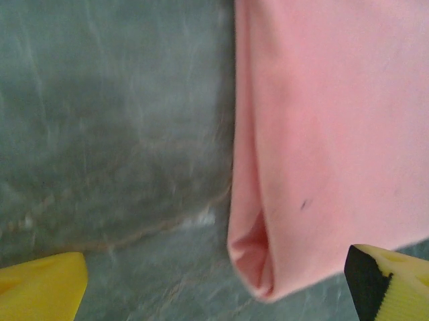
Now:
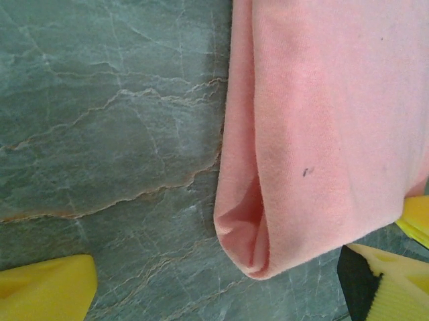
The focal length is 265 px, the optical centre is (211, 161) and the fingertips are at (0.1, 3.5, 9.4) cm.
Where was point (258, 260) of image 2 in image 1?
[265, 283]
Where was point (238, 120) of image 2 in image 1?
[245, 158]
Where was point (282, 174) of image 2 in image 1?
[284, 207]
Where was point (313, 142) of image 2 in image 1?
[310, 176]
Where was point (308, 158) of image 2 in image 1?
[306, 191]
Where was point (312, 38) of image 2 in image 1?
[304, 84]
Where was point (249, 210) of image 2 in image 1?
[259, 236]
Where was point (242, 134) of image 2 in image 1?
[249, 169]
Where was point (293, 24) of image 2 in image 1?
[286, 75]
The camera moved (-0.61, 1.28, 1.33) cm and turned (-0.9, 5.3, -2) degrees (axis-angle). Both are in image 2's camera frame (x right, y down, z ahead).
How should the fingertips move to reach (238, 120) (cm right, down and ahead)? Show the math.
Same point in image 1: (245, 158)
Lens distortion: small
With the camera's turn undone = (245, 158) rotated by (0.9, -5.3, 2) degrees = (220, 155)
Parallax in y = 155 - 120 = 35 px
Pixels from centre = 155 - 161 = -6 px
Depth = (focal length × move down - pixels from centre × move ahead) / parallax = (265 × 1.28 - (-6) × 1.33) / 35 = (339.2 - (-7.98)) / 35 = 347.18 / 35 = 9.9 cm
Right of the camera = (x - centre x) × depth / focal length = (238 - 211) × 9.9 / 265 = 1.0 cm
Down from the camera = (y - centre y) × depth / focal length = (120 - 161) × 9.9 / 265 = -1.5 cm
Offset = (right, down, depth) - fingertips = (1.0, -1.5, 9.9) - (0.1, 3.5, 9.4) = (0.9, -5.0, 0.5) cm
Between the fingers? no
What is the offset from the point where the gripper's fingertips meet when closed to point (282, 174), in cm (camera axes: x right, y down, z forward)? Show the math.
Same point in image 1: (284, 207)
Lens distortion: small
With the camera's turn undone = (284, 207) rotated by (0.9, -5.3, 2) degrees = (257, 204)
Parallax in y = 204 - 174 = 30 px
Pixels from centre = 204 - 161 = 43 px
Depth = (focal length × move down - pixels from centre × move ahead) / parallax = (265 × 1.28 - 43 × 1.33) / 30 = (339.2 - 57.19) / 30 = 282.01 / 30 = 9.4 cm
Right of the camera = (x - centre x) × depth / focal length = (282 - 211) × 9.4 / 265 = 2.5 cm
Down from the camera = (y - centre y) × depth / focal length = (174 - 161) × 9.4 / 265 = 0.5 cm
Offset = (right, down, depth) - fingertips = (2.5, 0.5, 9.4) - (0.1, 3.5, 9.4) = (2.4, -3.0, 0.0) cm
Between the fingers? no
